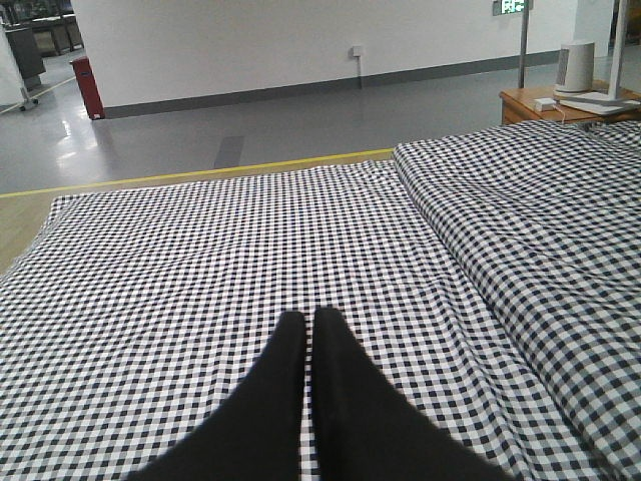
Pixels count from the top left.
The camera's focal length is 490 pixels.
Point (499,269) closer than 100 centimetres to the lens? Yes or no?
yes
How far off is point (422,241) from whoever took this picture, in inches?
41.2
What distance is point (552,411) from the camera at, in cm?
62.7
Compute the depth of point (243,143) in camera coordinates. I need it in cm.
360.7
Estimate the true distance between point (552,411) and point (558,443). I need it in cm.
4.7
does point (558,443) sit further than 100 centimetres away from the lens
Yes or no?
no
